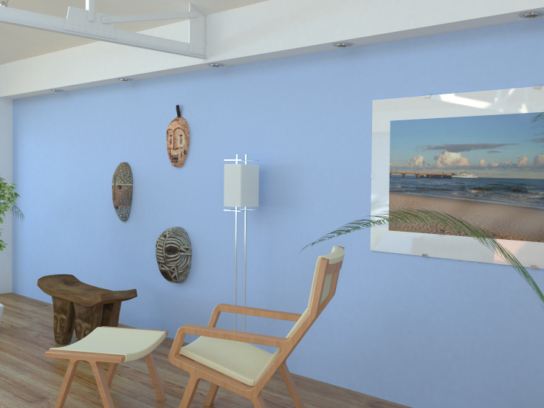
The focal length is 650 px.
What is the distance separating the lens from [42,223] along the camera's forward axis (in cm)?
704

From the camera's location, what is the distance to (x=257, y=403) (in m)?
3.25

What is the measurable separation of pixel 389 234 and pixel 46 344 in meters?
2.98

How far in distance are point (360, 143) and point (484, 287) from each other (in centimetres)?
117

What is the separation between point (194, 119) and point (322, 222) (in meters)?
1.54

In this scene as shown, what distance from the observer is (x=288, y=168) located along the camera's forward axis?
4.56 m

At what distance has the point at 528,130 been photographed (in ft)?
11.0

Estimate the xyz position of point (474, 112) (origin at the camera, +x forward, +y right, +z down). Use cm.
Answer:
(357, 111, -50)

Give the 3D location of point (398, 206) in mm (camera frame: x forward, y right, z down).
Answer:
(3926, 765, 13)

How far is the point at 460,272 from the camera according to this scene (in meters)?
3.67

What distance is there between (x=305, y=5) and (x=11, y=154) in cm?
466

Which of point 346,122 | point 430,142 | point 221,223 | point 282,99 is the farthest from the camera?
point 221,223

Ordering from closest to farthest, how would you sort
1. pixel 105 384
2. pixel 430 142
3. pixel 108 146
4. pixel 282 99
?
pixel 105 384 → pixel 430 142 → pixel 282 99 → pixel 108 146

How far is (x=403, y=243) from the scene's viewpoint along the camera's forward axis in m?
3.91

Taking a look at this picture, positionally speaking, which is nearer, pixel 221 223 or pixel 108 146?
pixel 221 223

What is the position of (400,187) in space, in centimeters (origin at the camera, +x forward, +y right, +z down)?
(392, 77, -10)

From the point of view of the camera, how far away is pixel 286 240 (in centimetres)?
459

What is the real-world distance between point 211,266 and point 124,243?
3.97 feet

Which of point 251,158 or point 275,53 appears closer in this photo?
point 275,53

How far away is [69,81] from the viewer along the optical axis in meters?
6.21

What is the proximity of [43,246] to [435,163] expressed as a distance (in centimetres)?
476

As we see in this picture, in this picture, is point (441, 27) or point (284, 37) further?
point (284, 37)

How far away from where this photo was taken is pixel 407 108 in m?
3.87
